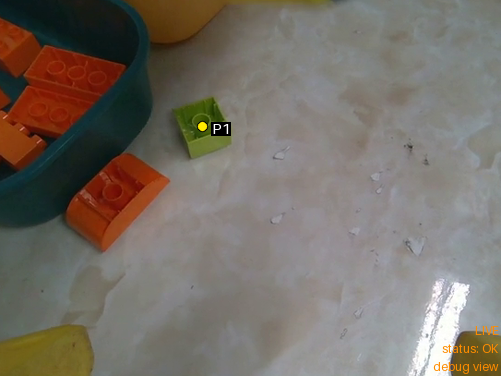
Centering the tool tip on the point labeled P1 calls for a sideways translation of 0.05 m left.
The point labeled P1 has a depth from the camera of 0.27 m.
